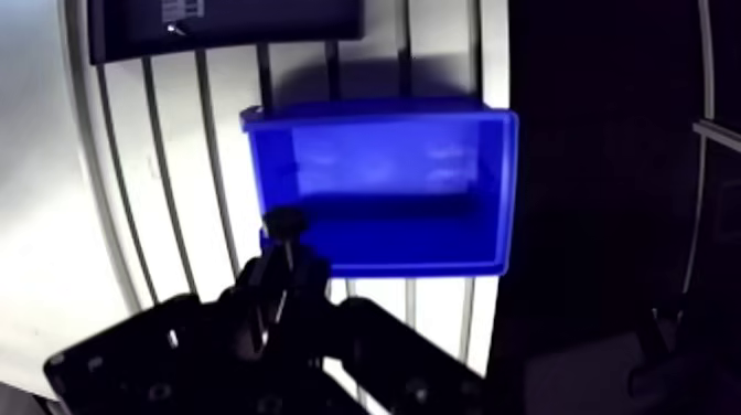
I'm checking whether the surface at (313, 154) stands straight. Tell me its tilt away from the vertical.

About 90 degrees.

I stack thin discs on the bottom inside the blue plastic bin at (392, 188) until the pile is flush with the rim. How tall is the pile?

About 7.4 centimetres.

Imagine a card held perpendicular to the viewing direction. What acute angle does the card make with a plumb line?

About 67 degrees.

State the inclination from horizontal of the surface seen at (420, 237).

About 86 degrees.

